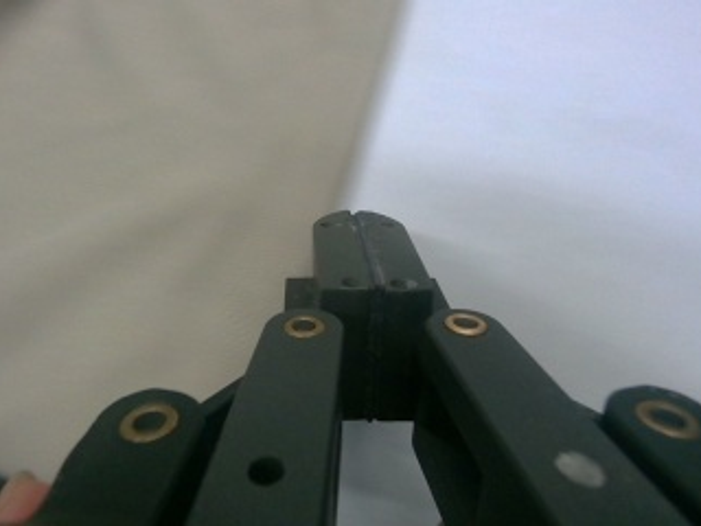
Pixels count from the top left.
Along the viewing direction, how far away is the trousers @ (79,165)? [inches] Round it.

6 inches or so.

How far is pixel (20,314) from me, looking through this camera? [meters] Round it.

Around 0.12 meters.

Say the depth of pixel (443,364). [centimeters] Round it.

7 centimeters from the camera.

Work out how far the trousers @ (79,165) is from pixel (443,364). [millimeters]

They're about 128 millimeters apart.

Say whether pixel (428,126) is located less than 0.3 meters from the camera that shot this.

yes

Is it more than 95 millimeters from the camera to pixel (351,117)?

yes

